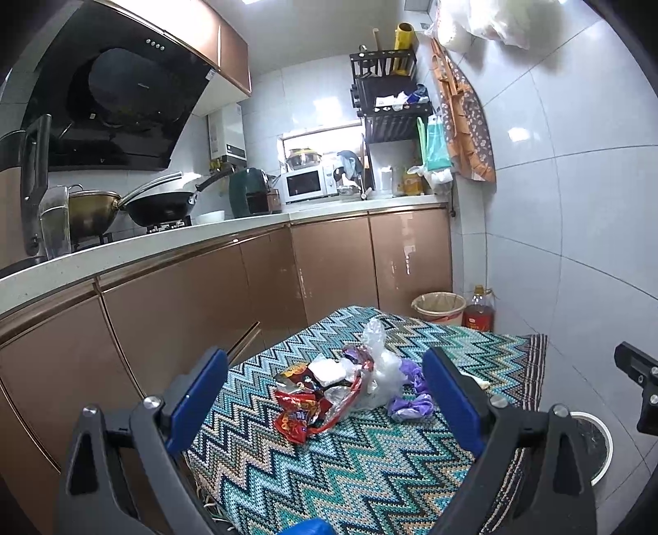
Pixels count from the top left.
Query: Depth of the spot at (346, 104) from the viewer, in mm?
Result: 1665 mm or so.
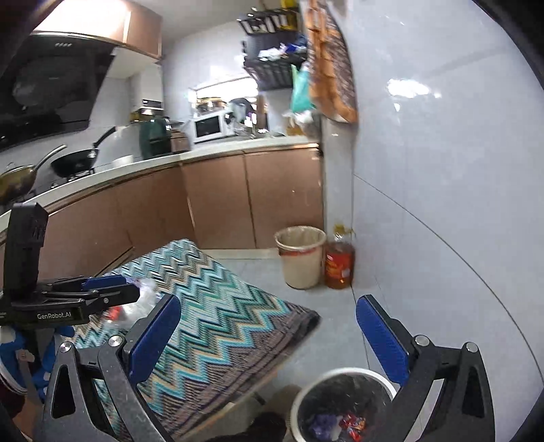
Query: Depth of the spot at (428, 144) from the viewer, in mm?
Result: 277 mm or so.
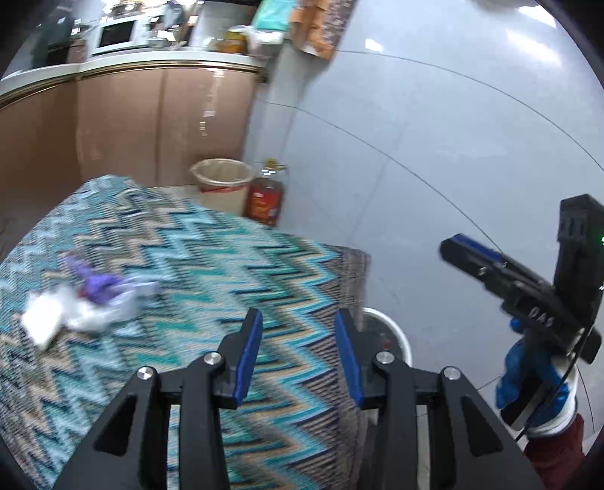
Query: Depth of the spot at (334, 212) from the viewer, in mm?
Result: 791 mm or so.
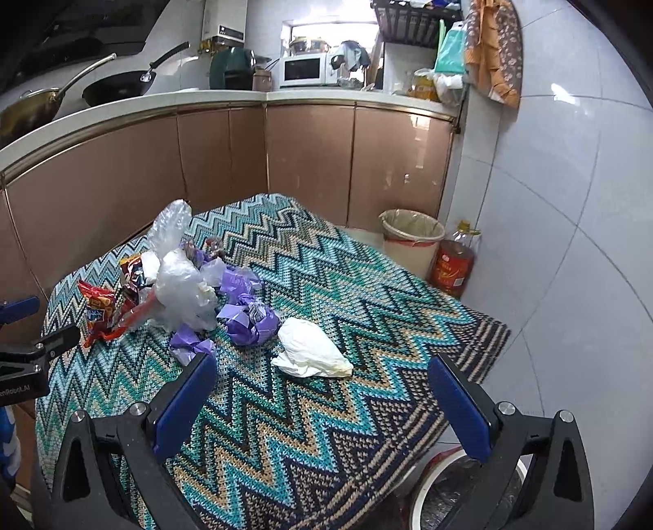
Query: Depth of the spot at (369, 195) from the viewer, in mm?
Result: 1152 mm or so.
